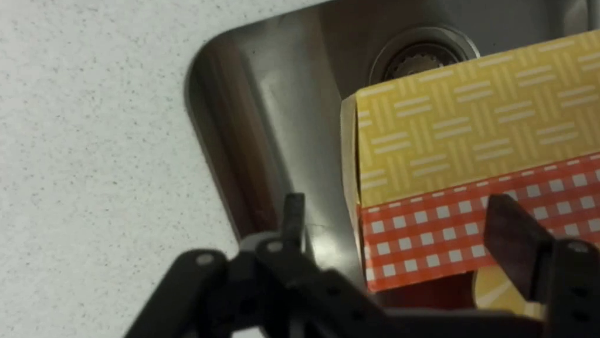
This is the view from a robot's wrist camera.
Of the point at (526,13) and the point at (162,209), the one in front from the camera's view is the point at (526,13).
Of the point at (514,249) and the point at (435,20), the one in front from the camera's view is the point at (514,249).
The steel sink near (300,66) and the point at (328,24) sit about 1.3 inches from each other.
Between the point at (162,209) and the point at (514,249), the distance is 9.4 inches.
